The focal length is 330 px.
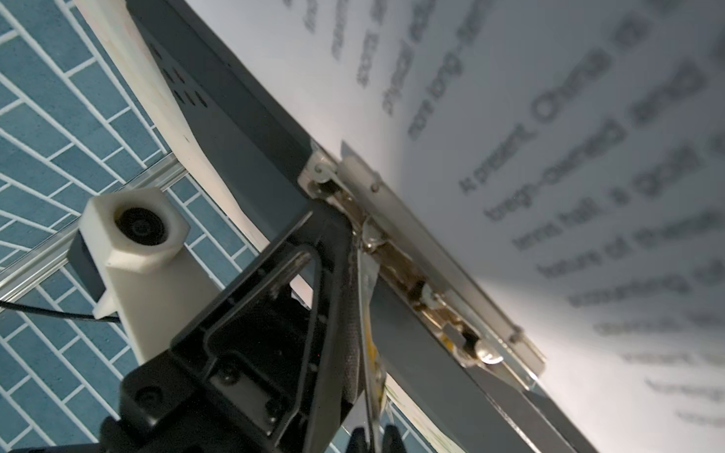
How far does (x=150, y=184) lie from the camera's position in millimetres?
602

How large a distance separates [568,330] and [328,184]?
7.1cm

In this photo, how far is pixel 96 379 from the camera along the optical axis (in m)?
0.528

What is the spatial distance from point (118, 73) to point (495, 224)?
516mm

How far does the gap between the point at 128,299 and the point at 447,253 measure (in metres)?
0.136

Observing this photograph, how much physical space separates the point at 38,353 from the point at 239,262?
325mm

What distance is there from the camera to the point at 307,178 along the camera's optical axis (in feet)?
0.344

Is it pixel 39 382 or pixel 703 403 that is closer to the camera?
pixel 703 403

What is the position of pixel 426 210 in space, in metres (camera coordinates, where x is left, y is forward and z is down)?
(-0.015, 0.075, -0.003)

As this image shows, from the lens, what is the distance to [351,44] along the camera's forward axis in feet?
0.193

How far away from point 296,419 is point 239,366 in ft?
0.091

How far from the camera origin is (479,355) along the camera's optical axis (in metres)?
0.099

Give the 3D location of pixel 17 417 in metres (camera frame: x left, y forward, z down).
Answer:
(0.526, 0.496, 0.274)

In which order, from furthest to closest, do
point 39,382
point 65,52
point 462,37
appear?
point 39,382 → point 65,52 → point 462,37

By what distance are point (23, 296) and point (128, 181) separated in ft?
0.755

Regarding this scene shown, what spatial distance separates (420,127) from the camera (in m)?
0.059

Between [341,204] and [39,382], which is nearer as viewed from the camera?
[341,204]

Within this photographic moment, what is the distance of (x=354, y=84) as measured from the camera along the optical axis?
0.065 m

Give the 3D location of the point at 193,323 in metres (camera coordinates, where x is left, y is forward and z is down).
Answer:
(0.061, 0.118, 0.033)

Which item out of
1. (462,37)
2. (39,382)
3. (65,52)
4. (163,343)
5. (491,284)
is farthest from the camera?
(39,382)

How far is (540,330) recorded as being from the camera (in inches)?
2.80

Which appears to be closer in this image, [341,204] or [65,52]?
[341,204]

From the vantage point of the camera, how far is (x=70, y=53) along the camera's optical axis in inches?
14.48
